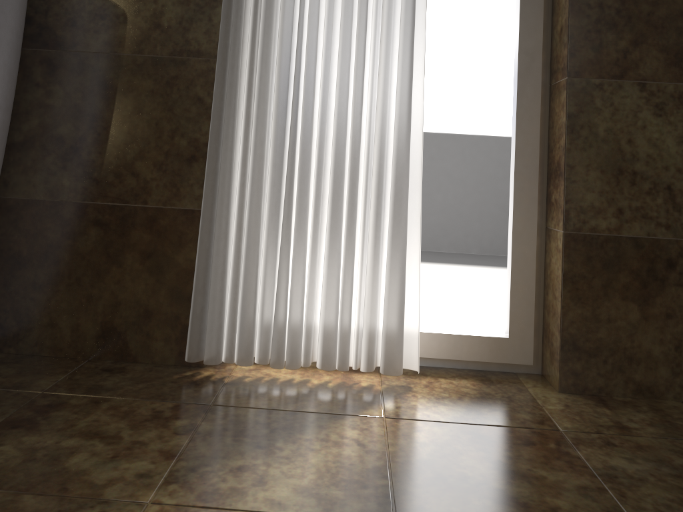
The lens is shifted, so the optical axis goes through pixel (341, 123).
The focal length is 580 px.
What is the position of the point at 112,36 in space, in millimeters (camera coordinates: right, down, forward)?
(-551, -210, 1387)

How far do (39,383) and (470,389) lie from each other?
91cm

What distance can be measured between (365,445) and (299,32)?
0.84m

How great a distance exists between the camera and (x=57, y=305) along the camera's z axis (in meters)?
1.34

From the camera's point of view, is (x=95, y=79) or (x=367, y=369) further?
(x=95, y=79)

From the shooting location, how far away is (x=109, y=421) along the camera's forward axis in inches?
40.1

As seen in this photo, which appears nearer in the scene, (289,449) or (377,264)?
(289,449)

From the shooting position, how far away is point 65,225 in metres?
1.35

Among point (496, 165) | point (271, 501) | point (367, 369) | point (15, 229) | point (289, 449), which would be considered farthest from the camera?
point (496, 165)

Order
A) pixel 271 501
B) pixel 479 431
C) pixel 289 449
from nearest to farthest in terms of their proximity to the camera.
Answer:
pixel 271 501
pixel 289 449
pixel 479 431

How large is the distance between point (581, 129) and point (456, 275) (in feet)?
5.88

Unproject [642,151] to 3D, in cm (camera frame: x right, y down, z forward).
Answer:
(69, 6, 133)

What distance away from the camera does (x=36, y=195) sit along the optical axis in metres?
1.36

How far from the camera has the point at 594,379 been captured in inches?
50.7

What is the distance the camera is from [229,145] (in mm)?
1298

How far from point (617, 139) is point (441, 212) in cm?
260

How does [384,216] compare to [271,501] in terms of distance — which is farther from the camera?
[384,216]

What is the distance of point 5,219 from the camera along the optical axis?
1.36 m

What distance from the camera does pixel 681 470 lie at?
3.15ft

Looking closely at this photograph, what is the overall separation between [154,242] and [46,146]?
0.35m

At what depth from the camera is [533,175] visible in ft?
4.69

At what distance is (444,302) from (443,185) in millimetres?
1650

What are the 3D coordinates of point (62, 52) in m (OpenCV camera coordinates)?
(-0.67, -0.17, 1.39)
